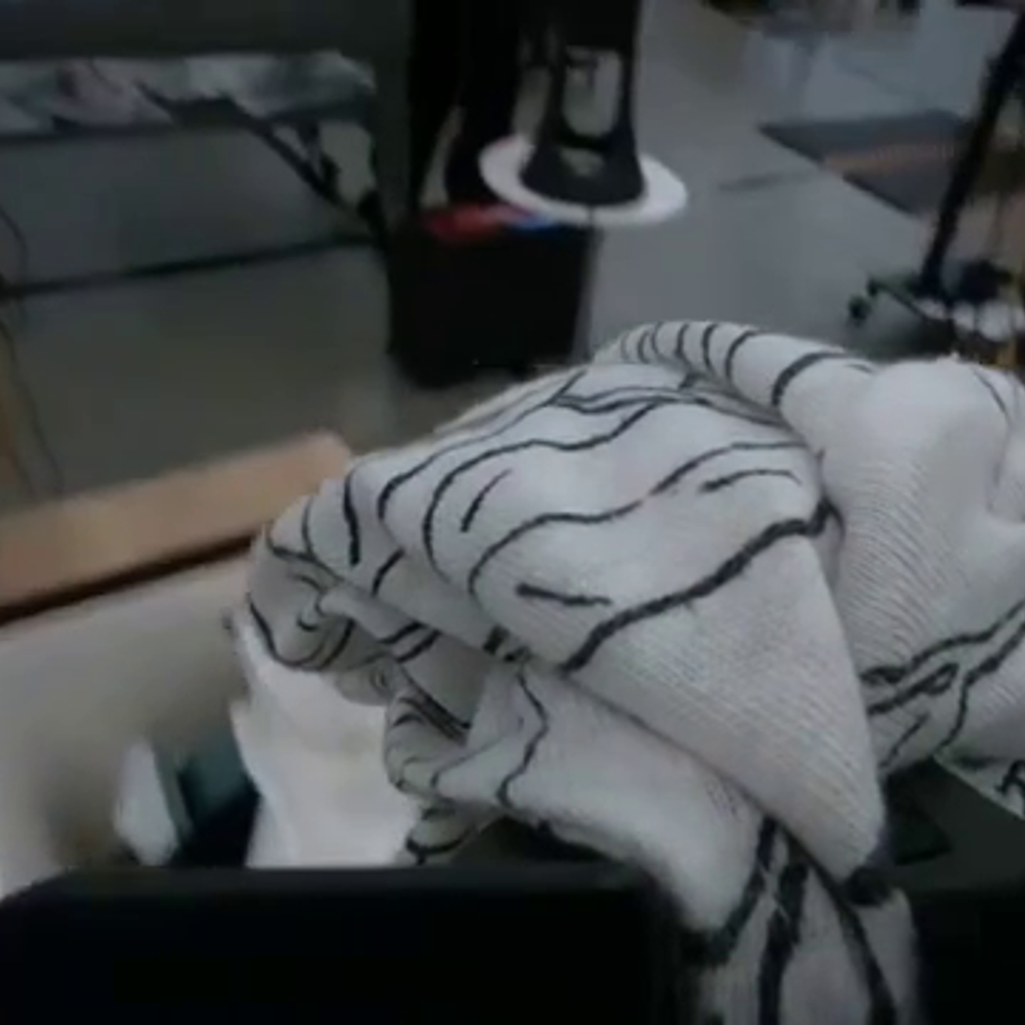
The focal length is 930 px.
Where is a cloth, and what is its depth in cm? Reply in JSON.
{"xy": [758, 570], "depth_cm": 7.7}
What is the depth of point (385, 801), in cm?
40.9
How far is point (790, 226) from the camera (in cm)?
337.0
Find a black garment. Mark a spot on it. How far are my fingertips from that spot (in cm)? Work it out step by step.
Where the fingertips would meet: pixel (718, 676), depth ~ 10.9 cm
Black garment: pixel (448, 89), depth ~ 243.3 cm
Forward = object depth - fingertip depth = 243.3 - 10.9 = 232.4 cm
Right of the fingertips ~ -48.8 cm
Down from the fingertips ~ -115.2 cm
Distance = sqrt(forward**2 + right**2 + down**2) = sqrt(232.4**2 + (-48.8)**2 + (-115.2)**2) = 263.9 cm
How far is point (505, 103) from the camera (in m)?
2.396
